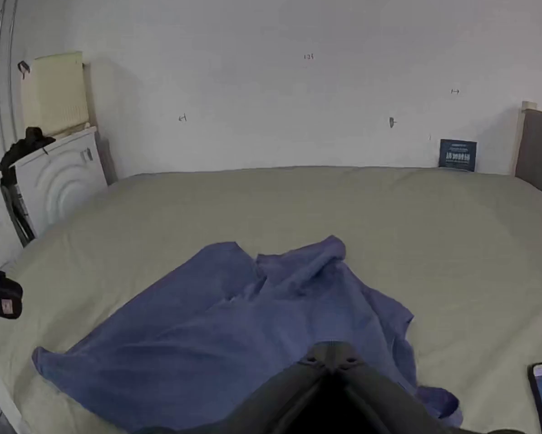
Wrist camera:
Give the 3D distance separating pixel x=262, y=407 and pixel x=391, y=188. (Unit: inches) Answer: 30.8 inches
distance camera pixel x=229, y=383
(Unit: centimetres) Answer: 27.5 centimetres
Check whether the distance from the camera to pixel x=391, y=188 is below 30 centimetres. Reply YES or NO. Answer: NO
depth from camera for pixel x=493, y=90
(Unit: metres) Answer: 0.709 metres
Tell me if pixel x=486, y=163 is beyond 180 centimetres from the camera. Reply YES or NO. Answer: NO
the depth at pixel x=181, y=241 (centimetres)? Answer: 61.6 centimetres
